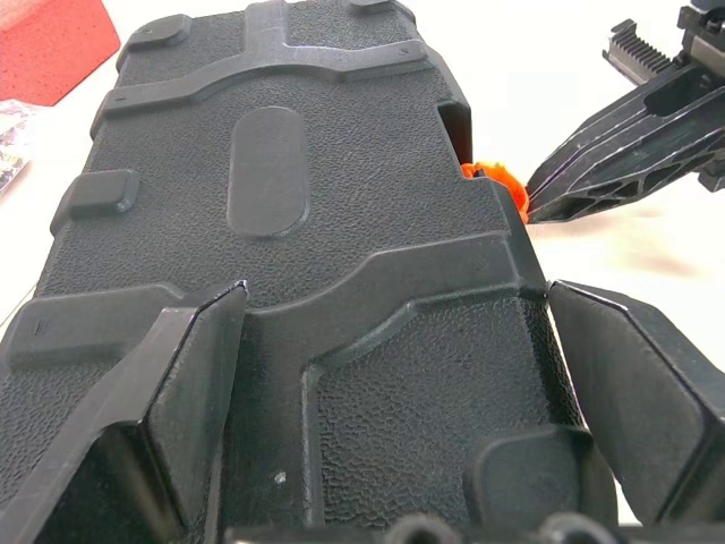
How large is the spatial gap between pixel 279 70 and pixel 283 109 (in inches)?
0.89

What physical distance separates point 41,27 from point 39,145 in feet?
0.303

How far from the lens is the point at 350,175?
0.132 meters

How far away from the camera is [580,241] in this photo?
0.600 ft

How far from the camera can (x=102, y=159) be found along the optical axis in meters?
0.150

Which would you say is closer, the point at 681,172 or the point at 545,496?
the point at 545,496

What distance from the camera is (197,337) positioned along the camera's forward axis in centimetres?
7.3

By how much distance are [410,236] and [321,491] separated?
0.064 meters

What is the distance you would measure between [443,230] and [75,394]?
0.094m

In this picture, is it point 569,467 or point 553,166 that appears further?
point 553,166

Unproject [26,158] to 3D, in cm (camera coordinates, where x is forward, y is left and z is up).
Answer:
(23.5, 17.7, 6.1)

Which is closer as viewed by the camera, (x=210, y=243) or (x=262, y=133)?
(x=210, y=243)

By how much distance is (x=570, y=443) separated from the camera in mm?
85

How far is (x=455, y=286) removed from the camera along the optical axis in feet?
0.345

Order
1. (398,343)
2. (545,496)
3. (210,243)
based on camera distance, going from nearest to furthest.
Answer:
(545,496)
(398,343)
(210,243)

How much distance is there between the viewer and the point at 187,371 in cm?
6.9

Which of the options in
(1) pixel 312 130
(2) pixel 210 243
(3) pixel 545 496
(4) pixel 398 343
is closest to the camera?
(3) pixel 545 496

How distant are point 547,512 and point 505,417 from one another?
0.060ft

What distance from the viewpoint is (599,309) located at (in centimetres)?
8.1

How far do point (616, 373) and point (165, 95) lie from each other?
0.544 feet

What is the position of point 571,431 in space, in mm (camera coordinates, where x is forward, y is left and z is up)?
(87, -41, -31)

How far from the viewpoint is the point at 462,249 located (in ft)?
0.362

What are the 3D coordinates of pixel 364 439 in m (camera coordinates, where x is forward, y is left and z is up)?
(0.089, 0.000, -0.033)
